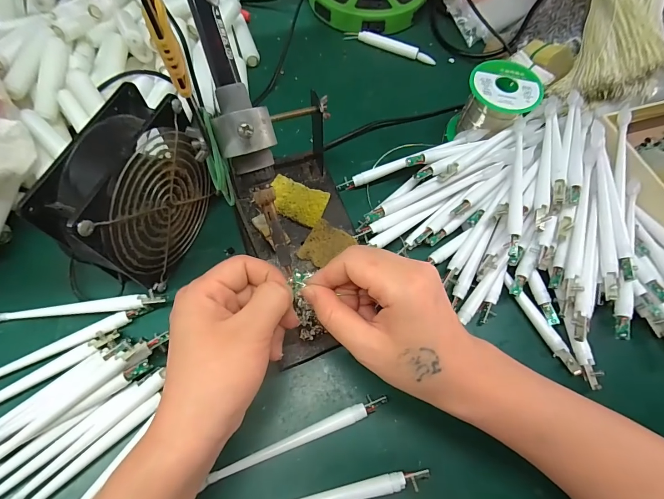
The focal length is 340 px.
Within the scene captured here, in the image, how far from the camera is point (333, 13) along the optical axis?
0.424 meters

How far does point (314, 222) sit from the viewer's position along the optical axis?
0.314 metres

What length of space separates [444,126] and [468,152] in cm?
8.2

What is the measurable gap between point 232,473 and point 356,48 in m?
0.458

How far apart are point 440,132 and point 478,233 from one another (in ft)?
0.458

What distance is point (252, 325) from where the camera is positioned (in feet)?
0.621

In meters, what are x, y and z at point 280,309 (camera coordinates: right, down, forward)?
(-0.030, 0.035, 0.198)

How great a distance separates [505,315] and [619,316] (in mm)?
82

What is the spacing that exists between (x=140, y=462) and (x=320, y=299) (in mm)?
123

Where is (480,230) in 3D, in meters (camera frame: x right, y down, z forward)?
(0.133, -0.017, 0.305)

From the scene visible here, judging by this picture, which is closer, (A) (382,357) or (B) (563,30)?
(A) (382,357)

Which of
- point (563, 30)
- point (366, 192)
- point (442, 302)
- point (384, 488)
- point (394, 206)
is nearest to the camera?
point (442, 302)

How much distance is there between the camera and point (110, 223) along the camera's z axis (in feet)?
0.701

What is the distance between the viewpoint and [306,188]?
1.075ft

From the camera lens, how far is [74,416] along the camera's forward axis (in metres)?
0.243

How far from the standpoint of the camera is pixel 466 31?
43.4 cm

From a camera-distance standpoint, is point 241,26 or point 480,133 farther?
point 241,26

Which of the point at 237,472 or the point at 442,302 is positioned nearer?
the point at 442,302

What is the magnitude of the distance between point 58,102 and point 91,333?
0.699 ft

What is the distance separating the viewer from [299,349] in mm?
273

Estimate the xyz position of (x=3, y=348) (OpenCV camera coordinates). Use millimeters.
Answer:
(-265, 80, 276)

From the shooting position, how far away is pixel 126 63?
0.364 meters

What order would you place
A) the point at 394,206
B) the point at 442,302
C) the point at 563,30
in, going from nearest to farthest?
the point at 442,302, the point at 394,206, the point at 563,30
